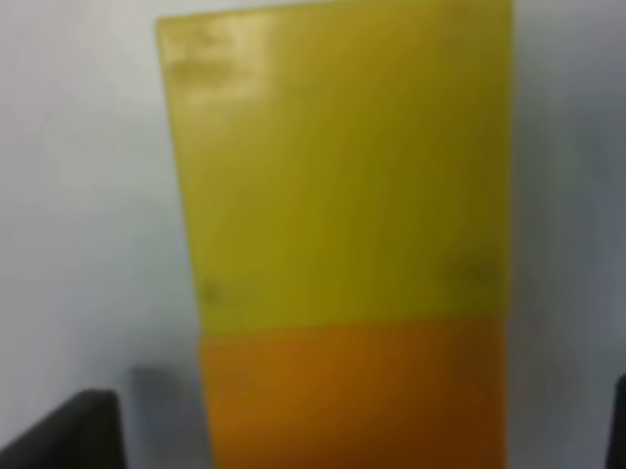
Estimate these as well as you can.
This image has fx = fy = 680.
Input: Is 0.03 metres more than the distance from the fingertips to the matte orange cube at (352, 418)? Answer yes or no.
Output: Yes
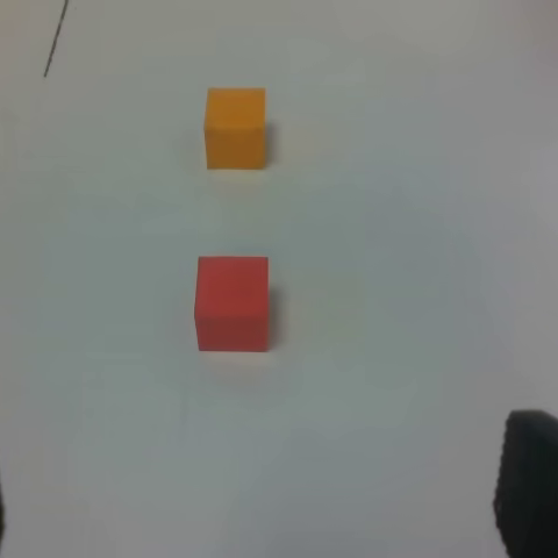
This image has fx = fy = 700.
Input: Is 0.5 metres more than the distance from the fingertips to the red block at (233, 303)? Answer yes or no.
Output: Yes
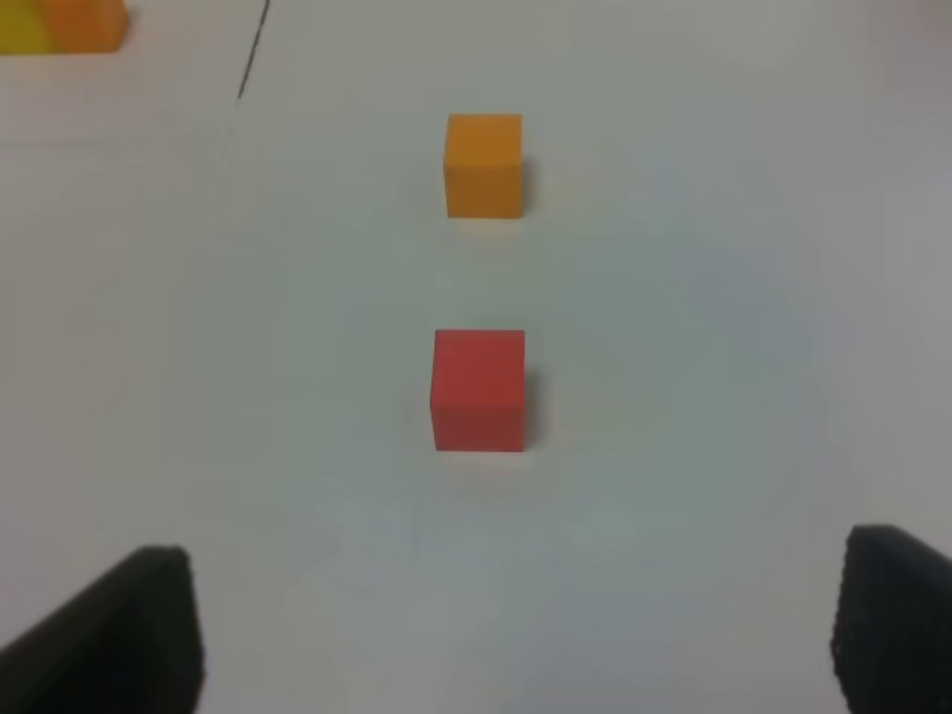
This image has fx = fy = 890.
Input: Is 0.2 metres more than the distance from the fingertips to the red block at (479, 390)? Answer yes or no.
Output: No
